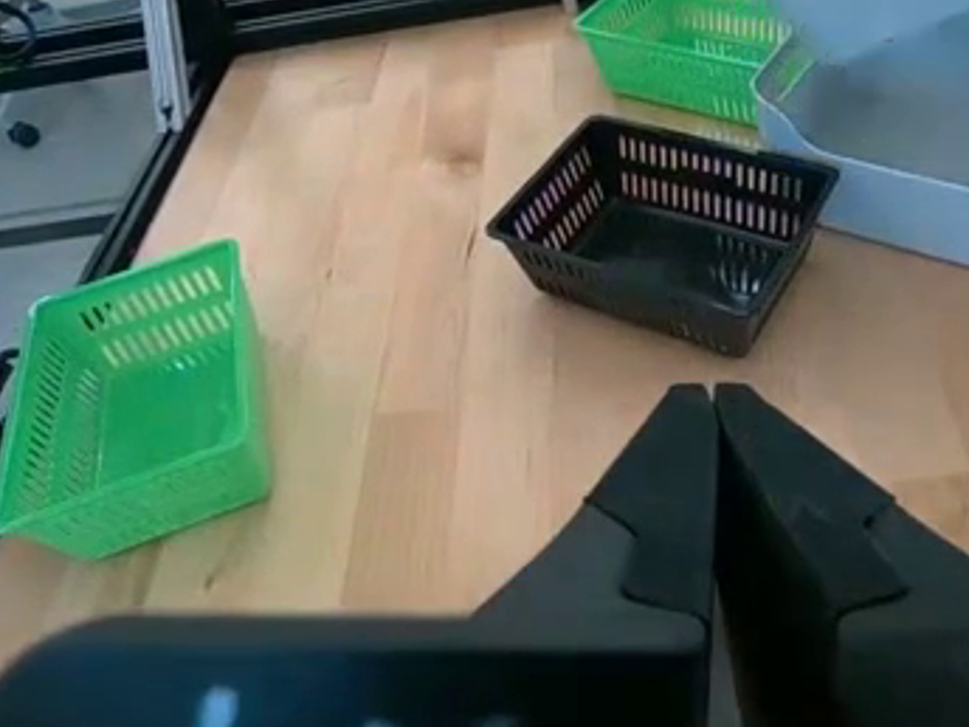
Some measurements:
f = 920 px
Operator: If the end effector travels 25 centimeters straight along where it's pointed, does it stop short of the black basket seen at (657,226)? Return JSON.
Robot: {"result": true}
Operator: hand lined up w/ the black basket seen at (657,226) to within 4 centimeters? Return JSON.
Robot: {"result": false}
